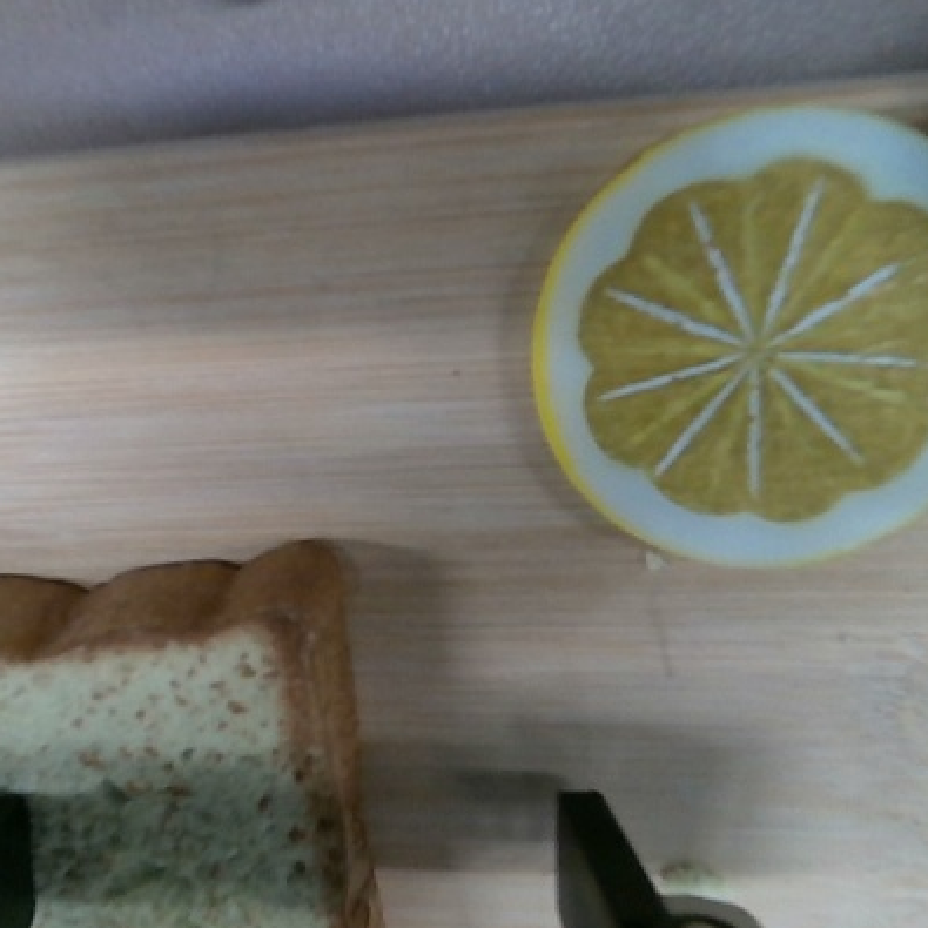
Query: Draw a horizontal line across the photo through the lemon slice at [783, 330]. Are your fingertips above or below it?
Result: Below
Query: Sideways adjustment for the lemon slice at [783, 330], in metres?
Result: Right 0.062 m
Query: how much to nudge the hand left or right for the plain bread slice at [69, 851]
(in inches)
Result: Left 1.4 in
